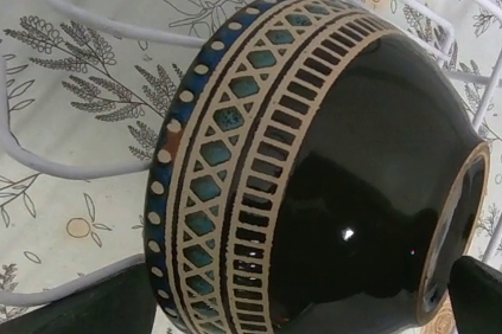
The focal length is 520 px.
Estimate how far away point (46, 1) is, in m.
0.164
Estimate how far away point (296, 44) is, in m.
0.115
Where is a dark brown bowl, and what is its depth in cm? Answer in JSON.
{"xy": [331, 185], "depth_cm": 11.0}
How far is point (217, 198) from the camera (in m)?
0.111
